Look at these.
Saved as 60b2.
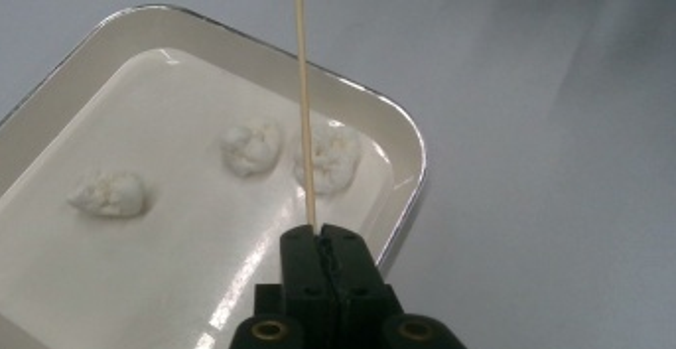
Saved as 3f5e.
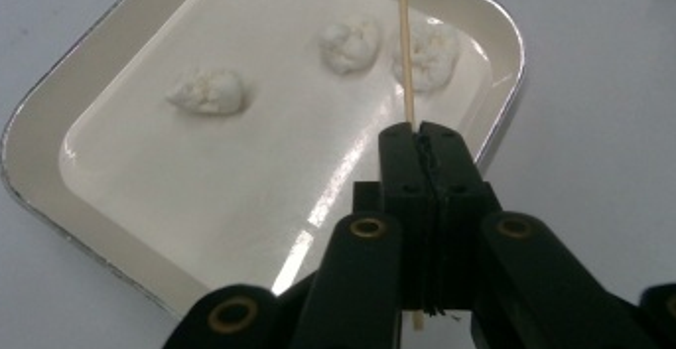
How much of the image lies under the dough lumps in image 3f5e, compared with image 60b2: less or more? more
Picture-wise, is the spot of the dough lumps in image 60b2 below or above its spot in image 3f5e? below
